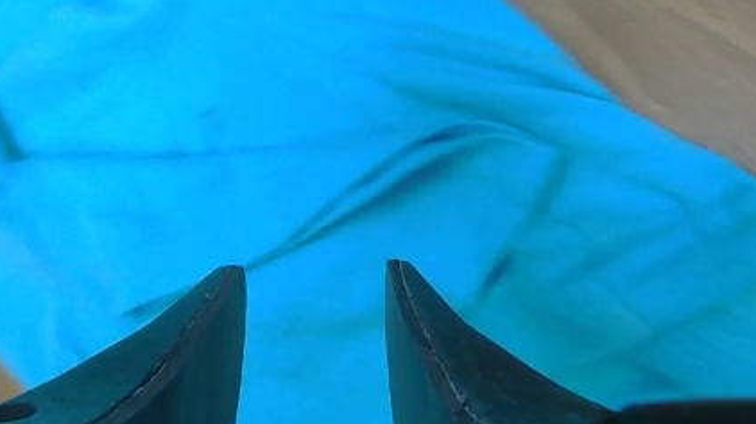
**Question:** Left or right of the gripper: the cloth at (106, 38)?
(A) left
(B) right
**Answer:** A

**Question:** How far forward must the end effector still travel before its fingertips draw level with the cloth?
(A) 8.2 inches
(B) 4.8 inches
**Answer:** B

